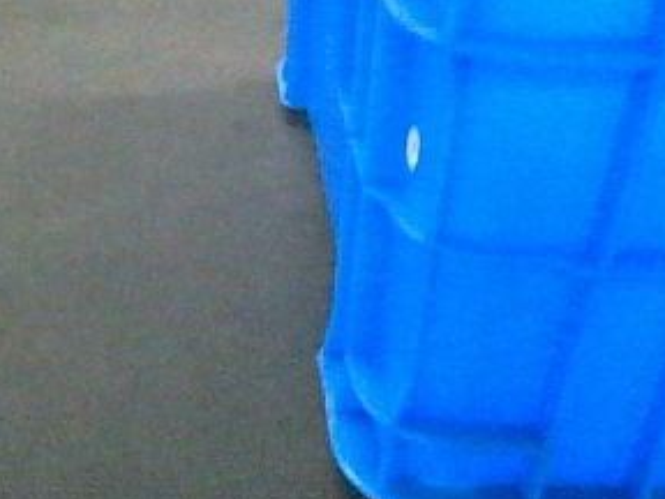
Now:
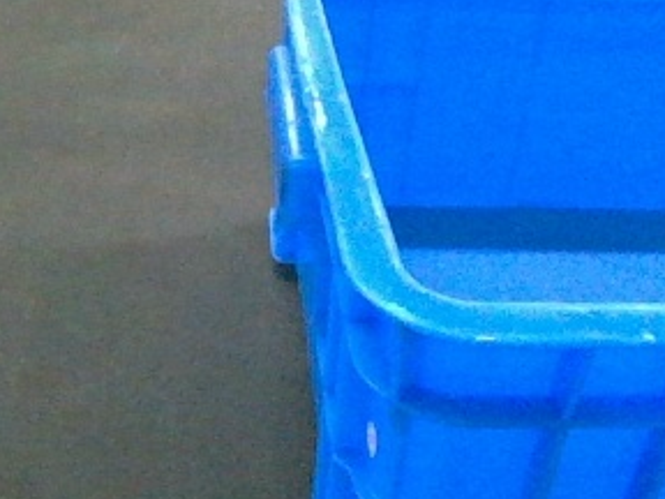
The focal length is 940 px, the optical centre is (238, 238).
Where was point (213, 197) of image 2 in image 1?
[216, 60]
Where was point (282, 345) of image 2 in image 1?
[293, 183]
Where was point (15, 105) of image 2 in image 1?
out of view
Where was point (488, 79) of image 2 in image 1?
out of view
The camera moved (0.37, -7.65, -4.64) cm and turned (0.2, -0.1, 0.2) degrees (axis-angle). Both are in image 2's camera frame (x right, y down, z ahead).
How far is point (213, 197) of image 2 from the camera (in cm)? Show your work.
Same point in image 1: (216, 60)
Lens distortion: small
Corrected for the turn = (216, 60) rotated by (-0.2, 0.1, -0.2) degrees = (217, 63)
Shift in y = 63 − 197 = -134 px
Pixels from centre = 63 − 238 = -175 px
Depth = (focal length × move down − pixels from centre × move ahead) / shift = (940 × (-7.65) − (-175) × (-4.64)) / (-134) = (-7191 − 812) / (-134) = -8003 / (-134) = 59.7 cm
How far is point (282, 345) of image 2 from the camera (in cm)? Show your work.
Same point in image 1: (293, 183)
Lens distortion: small
Corrected for the turn = (293, 183) rotated by (-0.2, 0.1, -0.2) degrees = (294, 186)
Shift in y = 186 − 345 = -159 px
Pixels from centre = 186 − 238 = -52 px
Depth = (focal length × move down − pixels from centre × move ahead) / shift = (940 × (-7.65) − (-52) × (-4.64)) / (-159) = (-7191 − 241.28) / (-159) = -7432.28 / (-159) = 46.7 cm
